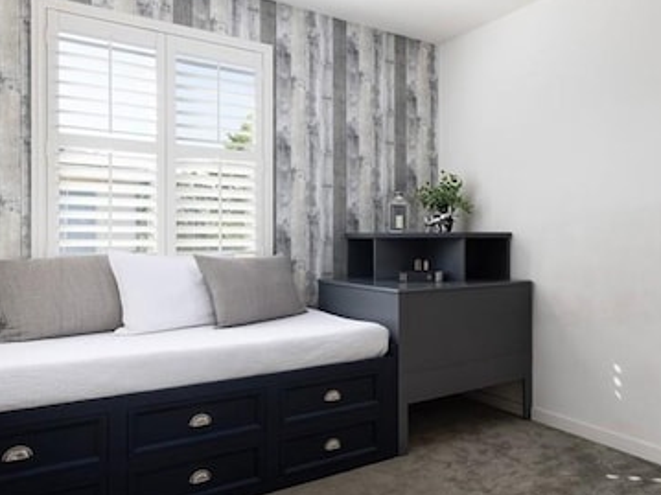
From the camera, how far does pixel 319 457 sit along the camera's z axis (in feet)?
9.28

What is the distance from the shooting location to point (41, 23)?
3023mm

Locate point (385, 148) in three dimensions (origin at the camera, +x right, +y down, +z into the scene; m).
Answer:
(0.40, -0.71, 4.09)

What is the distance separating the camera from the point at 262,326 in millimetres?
3040

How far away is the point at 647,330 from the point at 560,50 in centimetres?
167

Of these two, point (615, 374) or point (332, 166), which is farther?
point (332, 166)

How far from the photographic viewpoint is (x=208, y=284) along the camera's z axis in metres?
3.11

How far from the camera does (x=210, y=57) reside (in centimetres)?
344

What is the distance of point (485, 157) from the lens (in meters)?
3.85

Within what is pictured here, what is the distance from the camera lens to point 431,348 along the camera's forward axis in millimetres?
3139

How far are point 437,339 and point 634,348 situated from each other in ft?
3.38

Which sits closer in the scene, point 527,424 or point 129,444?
point 129,444

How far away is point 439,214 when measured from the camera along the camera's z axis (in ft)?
12.9

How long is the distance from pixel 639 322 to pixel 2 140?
3.23m

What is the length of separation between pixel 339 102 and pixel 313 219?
81 centimetres

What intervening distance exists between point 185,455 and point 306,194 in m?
1.79

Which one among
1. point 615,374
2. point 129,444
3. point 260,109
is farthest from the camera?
point 260,109

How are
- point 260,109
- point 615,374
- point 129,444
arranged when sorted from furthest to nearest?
point 260,109 → point 615,374 → point 129,444

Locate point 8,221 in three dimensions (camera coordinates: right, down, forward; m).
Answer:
(-1.48, -0.13, 3.01)

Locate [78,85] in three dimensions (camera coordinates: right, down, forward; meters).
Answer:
(-1.24, -0.82, 3.13)

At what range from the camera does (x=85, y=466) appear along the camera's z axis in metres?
2.37

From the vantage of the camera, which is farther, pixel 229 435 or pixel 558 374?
pixel 558 374

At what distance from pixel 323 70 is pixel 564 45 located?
1540 mm
